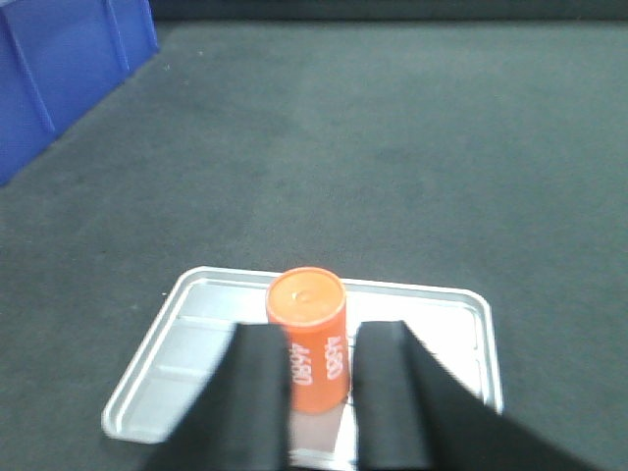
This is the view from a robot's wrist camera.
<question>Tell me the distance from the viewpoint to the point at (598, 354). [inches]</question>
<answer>12.6 in.</answer>
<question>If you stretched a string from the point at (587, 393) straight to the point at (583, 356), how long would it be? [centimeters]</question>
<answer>2.8 cm.</answer>
